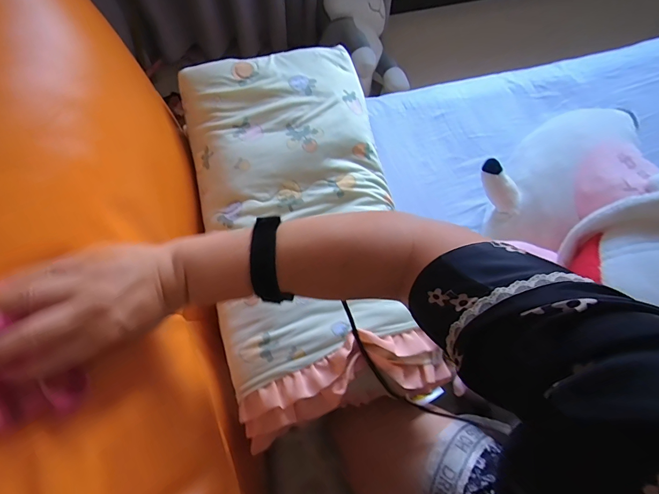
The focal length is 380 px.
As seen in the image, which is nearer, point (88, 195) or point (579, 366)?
point (579, 366)

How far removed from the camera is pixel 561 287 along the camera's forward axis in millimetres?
234

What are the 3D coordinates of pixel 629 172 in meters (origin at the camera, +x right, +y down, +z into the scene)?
(0.473, -0.119, 0.637)

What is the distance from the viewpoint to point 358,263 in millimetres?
298

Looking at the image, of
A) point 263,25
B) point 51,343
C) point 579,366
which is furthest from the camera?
point 263,25

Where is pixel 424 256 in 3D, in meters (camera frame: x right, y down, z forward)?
(0.070, 0.007, 0.289)

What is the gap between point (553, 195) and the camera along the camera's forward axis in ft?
2.177

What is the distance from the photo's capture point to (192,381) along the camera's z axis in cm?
37.6

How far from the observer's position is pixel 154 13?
50.78 inches

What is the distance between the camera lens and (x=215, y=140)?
0.521m

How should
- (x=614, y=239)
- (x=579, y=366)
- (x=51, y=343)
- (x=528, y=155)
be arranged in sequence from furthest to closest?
(x=528, y=155) > (x=614, y=239) > (x=51, y=343) > (x=579, y=366)

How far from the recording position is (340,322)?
0.451m

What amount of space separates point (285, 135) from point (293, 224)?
0.243 meters

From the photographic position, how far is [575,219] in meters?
0.636

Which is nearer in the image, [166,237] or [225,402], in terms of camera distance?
[166,237]

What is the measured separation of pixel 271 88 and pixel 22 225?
36.4 centimetres

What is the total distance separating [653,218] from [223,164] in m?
0.534

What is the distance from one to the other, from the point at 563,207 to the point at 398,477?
49.3 cm

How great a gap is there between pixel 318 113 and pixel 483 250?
0.352 meters

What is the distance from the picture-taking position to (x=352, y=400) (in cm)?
50.7

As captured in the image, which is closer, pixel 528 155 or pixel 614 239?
pixel 614 239

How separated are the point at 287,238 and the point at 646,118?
0.887 m

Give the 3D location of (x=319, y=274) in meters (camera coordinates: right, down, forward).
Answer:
(-0.010, 0.023, 0.312)
